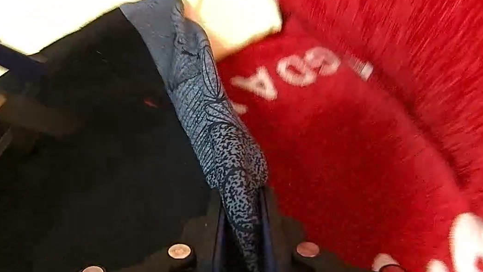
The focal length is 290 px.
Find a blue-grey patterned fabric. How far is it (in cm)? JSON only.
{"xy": [233, 162], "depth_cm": 12.3}
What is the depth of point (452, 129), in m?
0.167
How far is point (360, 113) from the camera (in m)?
0.193
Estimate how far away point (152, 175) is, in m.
0.137
